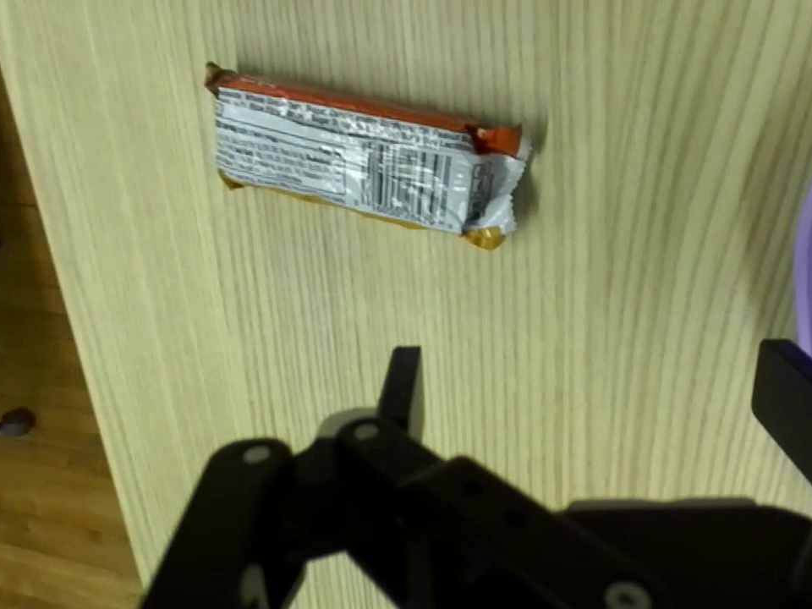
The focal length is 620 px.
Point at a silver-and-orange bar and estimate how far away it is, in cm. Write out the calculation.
Pixel: (366, 157)
Edges: (215, 128), (514, 190)
Apparent size = √((514 − 215)² + (190 − 128)²) = 305 px
Real size ≈ 11.0 cm
Depth = focal length × real size / apparent size = 620 × 11.0 / 305 = 22.4 cm
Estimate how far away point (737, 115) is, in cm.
20.1
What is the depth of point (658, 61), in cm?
20.1
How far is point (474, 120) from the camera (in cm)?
20.9
